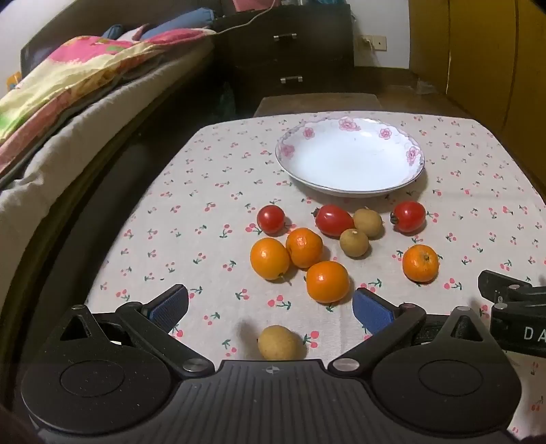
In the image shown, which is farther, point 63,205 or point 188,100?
point 188,100

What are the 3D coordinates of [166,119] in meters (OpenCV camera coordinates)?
(-0.238, -0.249, 0.498)

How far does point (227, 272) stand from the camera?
23.9 centimetres

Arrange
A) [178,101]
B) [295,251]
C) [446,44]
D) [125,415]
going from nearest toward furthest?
[125,415], [295,251], [178,101], [446,44]

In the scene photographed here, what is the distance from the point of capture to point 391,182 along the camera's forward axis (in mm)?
279

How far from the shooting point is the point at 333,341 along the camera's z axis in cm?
18.1

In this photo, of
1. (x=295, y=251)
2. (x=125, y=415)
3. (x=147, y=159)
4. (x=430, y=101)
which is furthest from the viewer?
(x=430, y=101)

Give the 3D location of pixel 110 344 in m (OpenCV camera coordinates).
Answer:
(-0.050, 0.035, 0.061)

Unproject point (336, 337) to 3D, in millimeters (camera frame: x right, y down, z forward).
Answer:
(50, 83, 183)

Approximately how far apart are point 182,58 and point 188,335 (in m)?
0.71

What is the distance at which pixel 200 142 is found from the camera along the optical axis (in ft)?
1.44

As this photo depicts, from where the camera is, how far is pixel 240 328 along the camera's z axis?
0.656 ft

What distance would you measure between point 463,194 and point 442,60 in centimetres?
108.2

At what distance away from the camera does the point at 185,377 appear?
0.187 feet

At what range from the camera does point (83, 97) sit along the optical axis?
0.925 ft

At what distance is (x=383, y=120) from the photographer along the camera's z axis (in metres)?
0.39

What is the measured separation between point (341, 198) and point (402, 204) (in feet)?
0.24

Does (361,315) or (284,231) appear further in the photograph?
(284,231)

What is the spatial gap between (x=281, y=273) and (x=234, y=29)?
1.04m

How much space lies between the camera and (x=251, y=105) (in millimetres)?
1062

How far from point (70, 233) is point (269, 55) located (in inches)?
39.68

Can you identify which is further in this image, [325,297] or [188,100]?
[188,100]

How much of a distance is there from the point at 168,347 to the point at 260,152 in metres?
0.35
